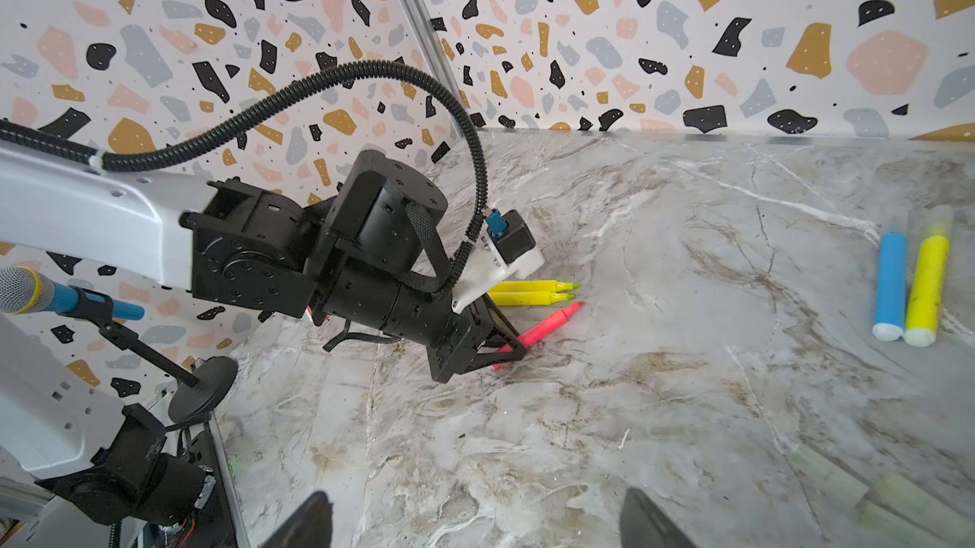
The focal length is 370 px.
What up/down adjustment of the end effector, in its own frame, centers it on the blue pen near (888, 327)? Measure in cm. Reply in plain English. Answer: For the arm to point straight at the blue pen near (888, 327), its up/down shift in the gripper's own frame is 5.1 centimetres down.
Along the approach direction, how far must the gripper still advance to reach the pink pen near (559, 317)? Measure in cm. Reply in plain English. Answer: Ignoring sideways offset, the pink pen near (559, 317) is ahead of the fingertips along the gripper's pointing direction by 28.3 centimetres.
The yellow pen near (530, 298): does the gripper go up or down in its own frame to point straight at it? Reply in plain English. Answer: To aim directly at the yellow pen near (530, 298), the end effector must shift, in its own frame, down.
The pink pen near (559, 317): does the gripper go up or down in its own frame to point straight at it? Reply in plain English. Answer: To aim directly at the pink pen near (559, 317), the end effector must shift, in its own frame, down.
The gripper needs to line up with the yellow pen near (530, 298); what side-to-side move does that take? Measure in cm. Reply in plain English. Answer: In the left-right direction, the yellow pen near (530, 298) is displaced from the claw by 6.7 centimetres right.
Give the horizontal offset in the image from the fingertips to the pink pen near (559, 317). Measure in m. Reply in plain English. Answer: The off-center distance of the pink pen near (559, 317) from the gripper centerline is 0.093 metres right.
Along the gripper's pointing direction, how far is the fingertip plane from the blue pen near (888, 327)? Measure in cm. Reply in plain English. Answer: The blue pen near (888, 327) lies ahead of the gripper tips, along the gripper axis, by 16.6 centimetres.
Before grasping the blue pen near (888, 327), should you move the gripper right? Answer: Yes
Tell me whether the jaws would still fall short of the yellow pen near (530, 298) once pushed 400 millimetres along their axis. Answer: No
